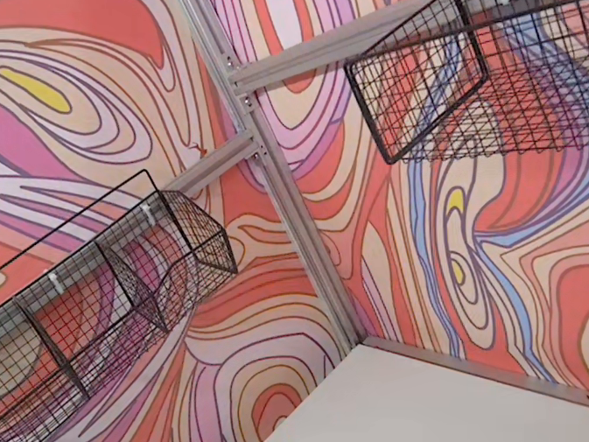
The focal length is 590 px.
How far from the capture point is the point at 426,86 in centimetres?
69.2

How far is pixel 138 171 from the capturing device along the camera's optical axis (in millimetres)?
845

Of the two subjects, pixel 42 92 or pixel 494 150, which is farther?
pixel 42 92

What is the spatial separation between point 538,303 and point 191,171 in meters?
0.494

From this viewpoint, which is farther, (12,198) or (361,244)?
(361,244)

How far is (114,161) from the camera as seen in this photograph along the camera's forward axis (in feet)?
2.708

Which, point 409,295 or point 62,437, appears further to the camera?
point 409,295

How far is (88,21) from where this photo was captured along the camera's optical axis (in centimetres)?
80.4

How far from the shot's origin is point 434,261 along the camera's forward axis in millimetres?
825

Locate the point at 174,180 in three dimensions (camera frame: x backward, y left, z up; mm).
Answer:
(-862, 183, 55)

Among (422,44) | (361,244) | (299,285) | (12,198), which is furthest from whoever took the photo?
(299,285)

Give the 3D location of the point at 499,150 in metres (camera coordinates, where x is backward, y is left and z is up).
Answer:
(-0.653, -0.213, 0.068)

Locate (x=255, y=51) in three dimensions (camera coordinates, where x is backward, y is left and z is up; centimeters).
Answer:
(-86.9, 6.2, 23.1)

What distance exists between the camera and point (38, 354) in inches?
29.11

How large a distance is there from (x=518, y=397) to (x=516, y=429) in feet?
0.162

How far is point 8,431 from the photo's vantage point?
0.705 metres

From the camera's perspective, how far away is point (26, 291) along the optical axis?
2.353 feet

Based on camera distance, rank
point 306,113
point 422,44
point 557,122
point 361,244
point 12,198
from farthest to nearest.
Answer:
point 361,244 → point 306,113 → point 12,198 → point 422,44 → point 557,122

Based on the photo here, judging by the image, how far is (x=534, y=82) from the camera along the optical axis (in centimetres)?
59.8

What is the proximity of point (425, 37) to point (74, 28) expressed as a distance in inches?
18.68

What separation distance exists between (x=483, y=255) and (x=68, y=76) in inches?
23.16

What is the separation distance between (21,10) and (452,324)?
714mm

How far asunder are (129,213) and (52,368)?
0.220 meters
